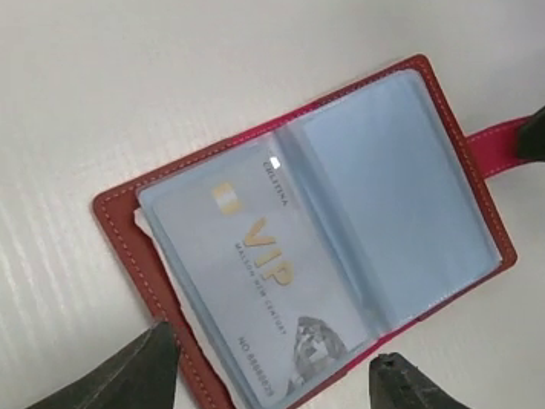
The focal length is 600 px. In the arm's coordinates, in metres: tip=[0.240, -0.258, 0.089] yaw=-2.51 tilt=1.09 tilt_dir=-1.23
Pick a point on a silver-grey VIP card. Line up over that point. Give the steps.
Silver-grey VIP card: at (234, 219)
Going straight down, the gripper lands at: (184, 371)
Error right in the picture: about 0.016 m
Error up in the picture: about 0.056 m
Picture right, in the arm's axes = (cos(yaw), sin(yaw)) = (cos(-2.51), sin(-2.51)) = (-0.807, -0.590)
Picture up, in the arm's axes = (-sin(yaw), cos(yaw)) = (0.590, -0.807)
Move = error right * picture right + error up * picture up = 0.016 * (-0.807, -0.590) + 0.056 * (0.590, -0.807) = (0.020, -0.055) m
New position = tip + move = (0.240, -0.258) + (0.020, -0.055) = (0.260, -0.313) m
Length of the move = sqrt(0.020^2 + (-0.055)^2) = 0.059 m
Lined up before moving (within 0.02 m)? 0.059 >= 0.02, so no
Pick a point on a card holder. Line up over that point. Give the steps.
Card holder: at (299, 239)
Going straight down, the gripper lands at: (184, 371)
Error right in the picture: about 0.043 m
Error up in the picture: about 0.050 m
Picture right, in the arm's axes = (cos(yaw), sin(yaw)) = (cos(-2.51), sin(-2.51)) = (-0.807, -0.590)
Picture up, in the arm's axes = (-sin(yaw), cos(yaw)) = (0.590, -0.807)
Move = error right * picture right + error up * picture up = 0.043 * (-0.807, -0.590) + 0.050 * (0.590, -0.807) = (-0.005, -0.066) m
New position = tip + move = (0.240, -0.258) + (-0.005, -0.066) = (0.235, -0.324) m
Length of the move = sqrt((-0.005)^2 + (-0.066)^2) = 0.066 m
Lined up before moving (within 0.02 m)? 0.066 >= 0.02, so no
